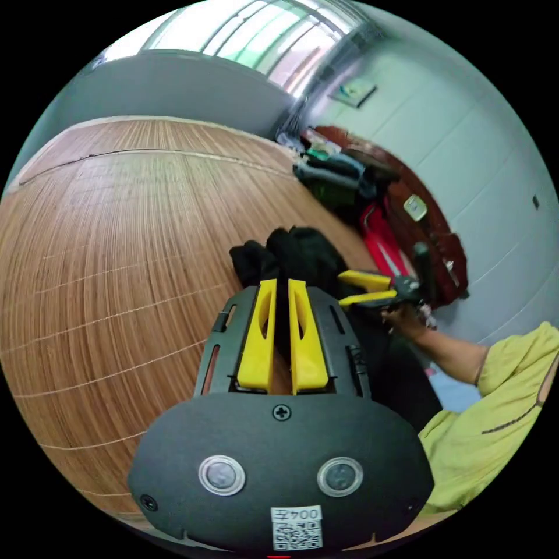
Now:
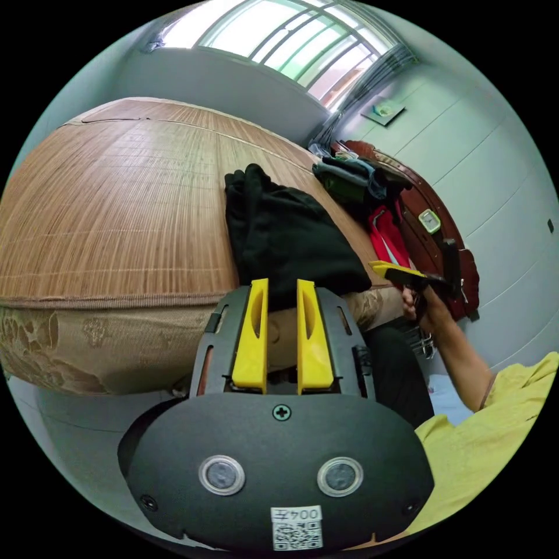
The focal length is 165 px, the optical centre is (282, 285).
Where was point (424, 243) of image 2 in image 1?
[412, 232]
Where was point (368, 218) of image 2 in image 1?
[359, 219]
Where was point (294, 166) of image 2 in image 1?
[277, 176]
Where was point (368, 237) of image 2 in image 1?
[361, 239]
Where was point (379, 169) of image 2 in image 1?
[369, 167]
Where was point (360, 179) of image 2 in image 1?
[351, 181]
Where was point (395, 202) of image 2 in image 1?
[383, 198]
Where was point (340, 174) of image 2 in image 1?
[330, 180]
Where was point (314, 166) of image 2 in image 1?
[295, 167]
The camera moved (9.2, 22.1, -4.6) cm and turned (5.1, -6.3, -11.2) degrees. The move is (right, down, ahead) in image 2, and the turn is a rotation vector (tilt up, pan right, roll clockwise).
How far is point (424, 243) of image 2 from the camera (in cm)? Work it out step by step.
In image 1: (412, 232)
Lens distortion: too large to triangulate
Depth by eye ~ 101.2 cm
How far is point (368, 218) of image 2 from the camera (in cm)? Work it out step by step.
In image 1: (359, 219)
Lens distortion: too large to triangulate
Depth by eye ~ 96.9 cm
